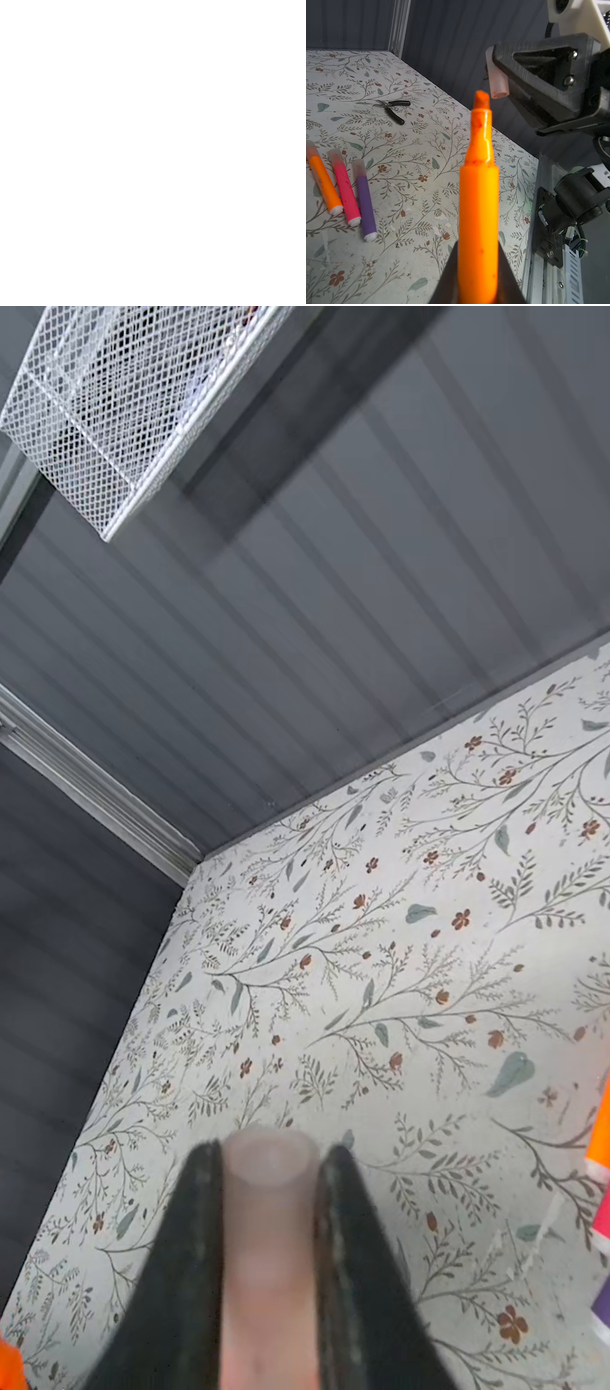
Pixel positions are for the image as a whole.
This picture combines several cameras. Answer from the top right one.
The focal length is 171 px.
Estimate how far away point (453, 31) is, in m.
0.621
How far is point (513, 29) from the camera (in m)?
0.545
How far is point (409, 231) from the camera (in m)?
0.268
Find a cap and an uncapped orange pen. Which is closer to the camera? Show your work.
Cap: at (497, 84), depth: about 13.8 cm
Uncapped orange pen: at (478, 197), depth: about 5.7 cm
Compare the depths: 5.7 < 13.8
Answer: uncapped orange pen
